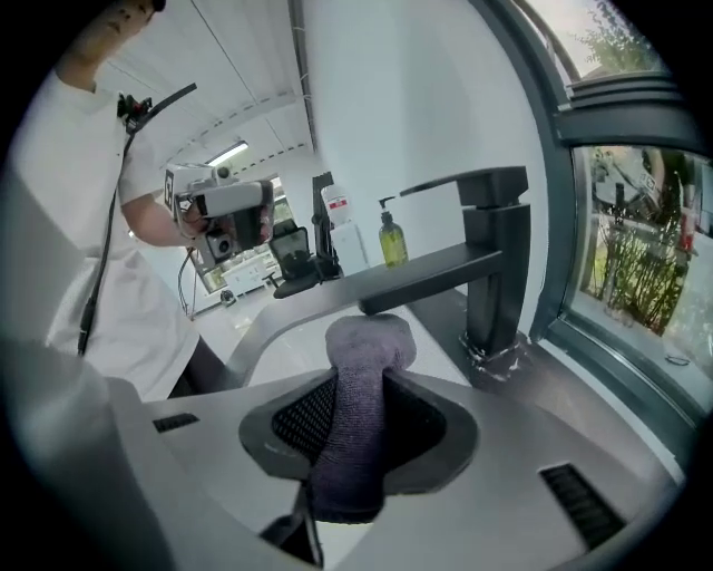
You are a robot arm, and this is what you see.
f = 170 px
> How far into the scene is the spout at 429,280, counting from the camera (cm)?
Roughly 10.1 centimetres.
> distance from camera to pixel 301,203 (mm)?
3336 millimetres, roughly.
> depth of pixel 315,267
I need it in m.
I'd say 1.900 metres.
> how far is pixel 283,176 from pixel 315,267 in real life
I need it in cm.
Roughly 279.3 centimetres.
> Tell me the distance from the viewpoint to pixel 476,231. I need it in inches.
4.4 inches or so.
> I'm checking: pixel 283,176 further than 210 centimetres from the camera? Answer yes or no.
Yes
